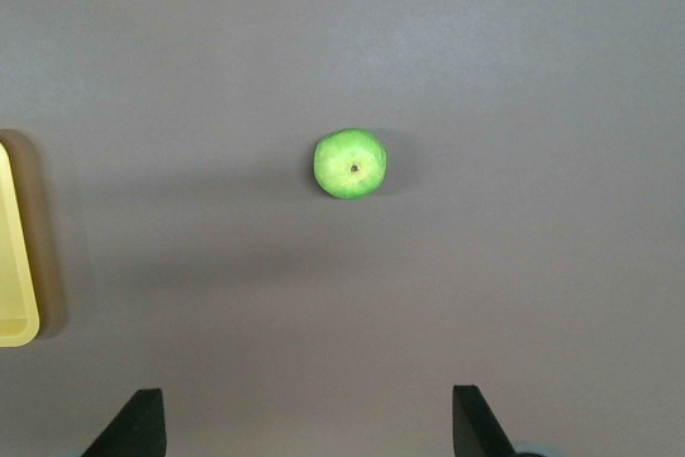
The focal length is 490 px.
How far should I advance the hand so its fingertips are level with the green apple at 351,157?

Around 14 in.

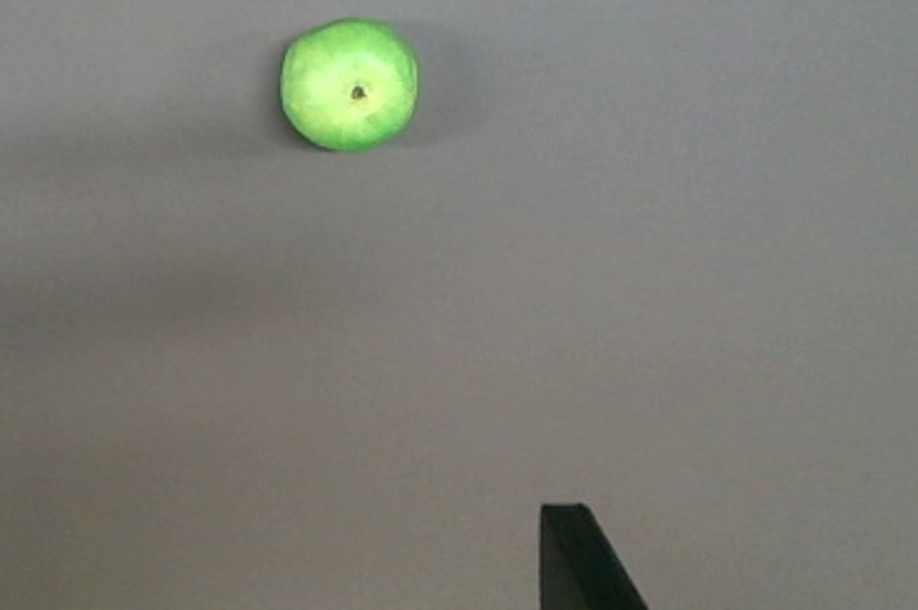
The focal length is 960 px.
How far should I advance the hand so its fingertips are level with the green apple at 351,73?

Around 15 in.

